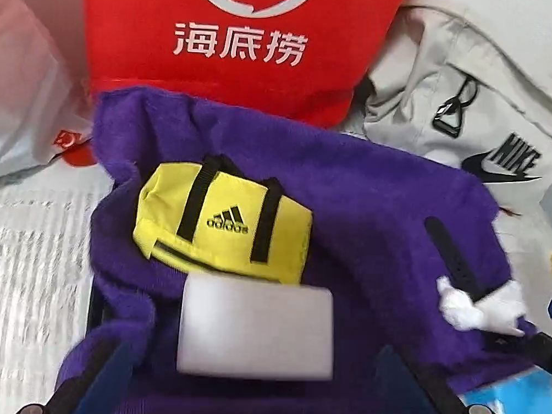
The vertical direction in the picture that takes the white foam block at <241, 326> to the purple towel at <369, 198> is up.
direction to move the white foam block at <241, 326> to reach the purple towel at <369, 198>, left or right: right
the purple towel at <369, 198> is the destination; in depth from the camera, the white foam block at <241, 326> goes farther
